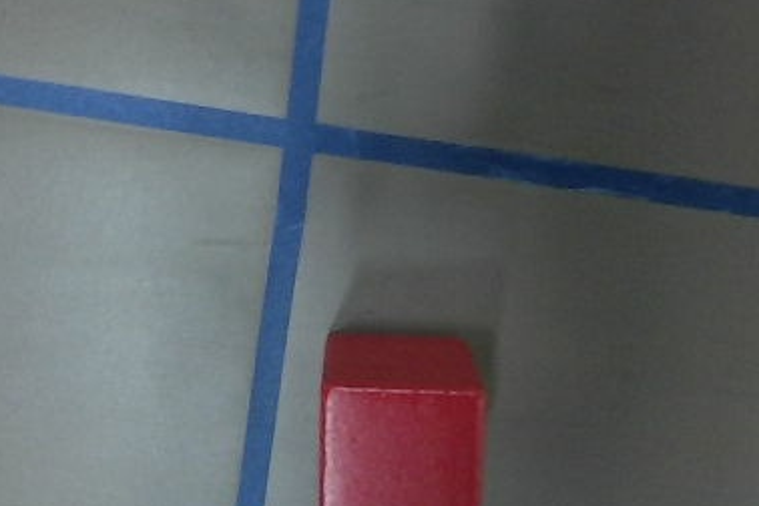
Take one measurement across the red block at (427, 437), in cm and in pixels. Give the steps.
Physical span: about 4.6 cm
Edge pixels: (322, 434), (484, 439)
Apparent span = sqrt((484 - 322)^2 + (439 - 434)^2) = 162 px
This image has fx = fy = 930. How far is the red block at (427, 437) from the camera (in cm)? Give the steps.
Depth = focal length * physical span / apparent span = 930 * 4.6 / 162 = 26.4 cm
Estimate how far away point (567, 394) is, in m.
0.319
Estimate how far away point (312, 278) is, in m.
0.310
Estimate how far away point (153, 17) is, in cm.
29.4
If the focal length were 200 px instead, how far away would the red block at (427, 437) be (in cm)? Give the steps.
Depth = focal length * physical span / apparent span = 200 * 4.6 / 162 = 5.7 cm
